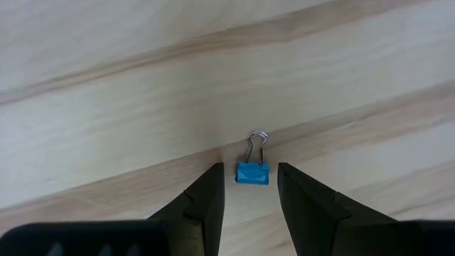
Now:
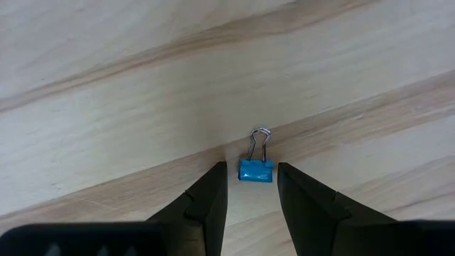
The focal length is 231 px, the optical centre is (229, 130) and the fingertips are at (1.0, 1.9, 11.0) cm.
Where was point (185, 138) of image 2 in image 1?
[183, 139]
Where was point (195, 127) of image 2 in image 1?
[196, 129]
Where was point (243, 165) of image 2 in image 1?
[241, 167]
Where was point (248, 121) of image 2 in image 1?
[244, 125]
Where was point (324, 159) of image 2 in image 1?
[318, 164]
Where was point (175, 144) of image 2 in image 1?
[173, 144]
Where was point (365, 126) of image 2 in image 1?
[358, 133]
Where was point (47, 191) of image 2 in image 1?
[41, 187]
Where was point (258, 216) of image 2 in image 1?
[252, 219]
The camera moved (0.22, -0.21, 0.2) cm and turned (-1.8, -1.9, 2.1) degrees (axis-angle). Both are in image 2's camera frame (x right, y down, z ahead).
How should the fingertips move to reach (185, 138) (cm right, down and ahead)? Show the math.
In image 1: (183, 139)
Lens distortion: small
With the camera's turn undone = (183, 139) rotated by (1.8, 1.9, -2.1) degrees = (191, 133)
Shift in x = 191 - 185 = 6 px, too small to triangulate
Depth: about 9.1 cm
Right of the camera = (x - centre x) * depth / focal length = (185 - 229) * 9.1 / 231 = -1.7 cm
Down from the camera = (y - centre y) * depth / focal length = (138 - 130) * 9.1 / 231 = 0.3 cm
Offset = (right, down, depth) - fingertips = (-1.7, 0.3, 9.1) - (1.0, 1.9, 11.0) = (-2.7, -1.6, -1.9) cm
Between the fingers? no
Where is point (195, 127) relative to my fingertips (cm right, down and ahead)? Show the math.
In image 1: (196, 129)
Lens distortion: small
With the camera's turn undone = (196, 129) rotated by (1.8, 1.9, -2.1) degrees = (204, 123)
Shift in x = 204 - 195 = 9 px, too small to triangulate
Depth: about 9.0 cm
Right of the camera = (x - centre x) * depth / focal length = (195 - 229) * 9.0 / 231 = -1.3 cm
Down from the camera = (y - centre y) * depth / focal length = (127 - 130) * 9.0 / 231 = -0.1 cm
Offset = (right, down, depth) - fingertips = (-1.3, -0.1, 9.0) - (1.0, 1.9, 11.0) = (-2.3, -2.0, -2.0) cm
Between the fingers? no
